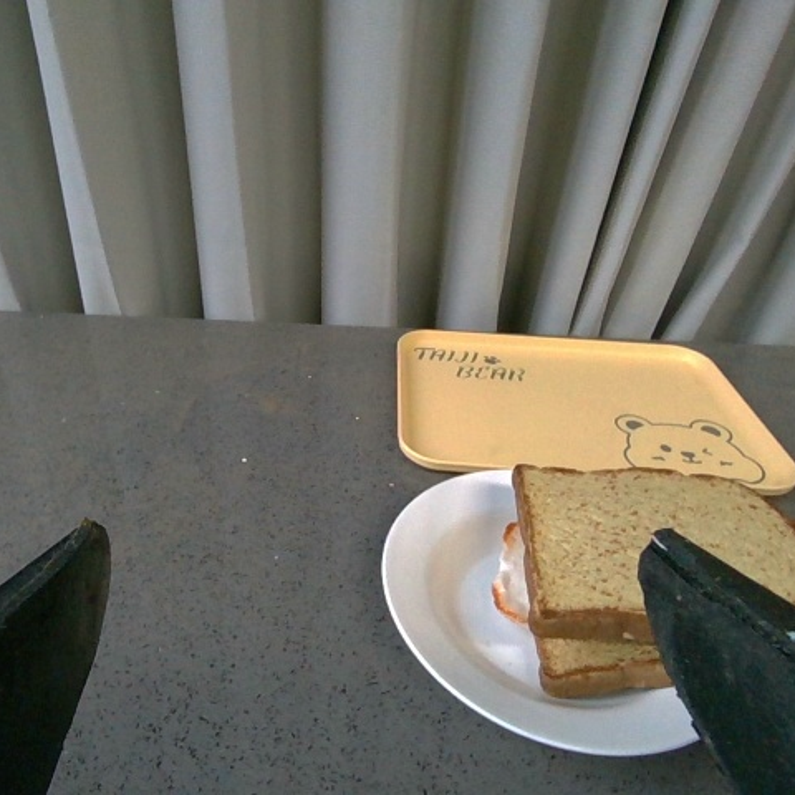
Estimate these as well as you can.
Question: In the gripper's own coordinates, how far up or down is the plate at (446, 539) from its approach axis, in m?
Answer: You'd move 0.213m down.

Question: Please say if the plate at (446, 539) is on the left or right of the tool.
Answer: That's right.

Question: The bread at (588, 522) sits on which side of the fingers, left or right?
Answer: right

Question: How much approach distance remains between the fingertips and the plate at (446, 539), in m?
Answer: About 0.243m along the axis.

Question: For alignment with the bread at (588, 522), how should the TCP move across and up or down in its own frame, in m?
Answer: The gripper should go 0.147m right and 0.170m down.

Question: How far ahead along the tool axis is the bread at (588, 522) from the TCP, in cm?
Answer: Approx. 20.8cm.

